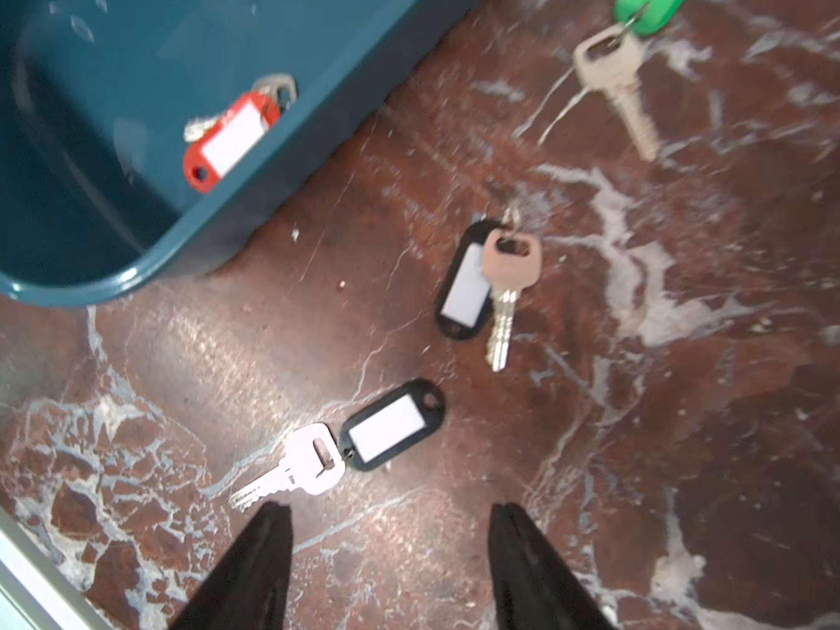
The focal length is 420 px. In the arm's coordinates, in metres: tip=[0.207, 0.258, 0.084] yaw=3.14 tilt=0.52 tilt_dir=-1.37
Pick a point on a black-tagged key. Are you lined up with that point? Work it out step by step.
Black-tagged key: at (403, 416)
Going straight down, the gripper lands at: (412, 421)
Offset right in the image ≈ -0.003 m
Offset up in the image ≈ 0.002 m
Image right, in the arm's axes = (cos(yaw), sin(yaw)) = (cos(3.14), sin(3.14)) = (-1.000, 0.002)
Image up, in the arm's axes = (-sin(yaw), cos(yaw)) = (-0.002, -1.000)
Move = offset right · image right + offset up · image up = -0.003 · (-1.000, 0.002) + 0.002 · (-0.002, -1.000) = (0.003, -0.002) m
Goal = tip + move = (0.207, 0.258) + (0.003, -0.002) = (0.210, 0.256) m
Distance to move = √(0.003² + (-0.002)²) = 0.004 m
Lined up (within 0.02 m)? 0.004 < 0.02, so yes
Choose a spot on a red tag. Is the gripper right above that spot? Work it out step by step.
Red tag: at (218, 151)
Going straight down, the gripper lands at: (412, 421)
Offset right in the image ≈ -0.083 m
Offset up in the image ≈ 0.106 m
Image right, in the arm's axes = (cos(yaw), sin(yaw)) = (cos(3.14), sin(3.14)) = (-1.000, 0.002)
Image up, in the arm's axes = (-sin(yaw), cos(yaw)) = (-0.002, -1.000)
Move = offset right · image right + offset up · image up = -0.083 · (-1.000, 0.002) + 0.106 · (-0.002, -1.000) = (0.083, -0.106) m
Goal = tip + move = (0.207, 0.258) + (0.083, -0.106) = (0.290, 0.152) m
Distance to move = √(0.083² + (-0.106)²) = 0.135 m
Lined up (within 0.02 m)? 0.135 ≥ 0.02, so no
